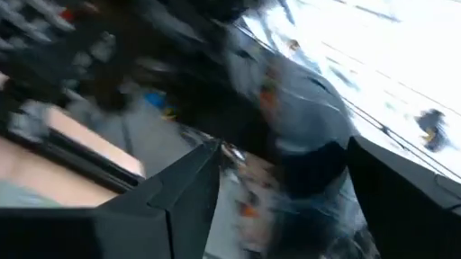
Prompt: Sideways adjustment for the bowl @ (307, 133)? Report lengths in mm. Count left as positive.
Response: -11

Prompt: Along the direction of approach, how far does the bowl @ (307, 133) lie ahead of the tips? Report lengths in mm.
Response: 9

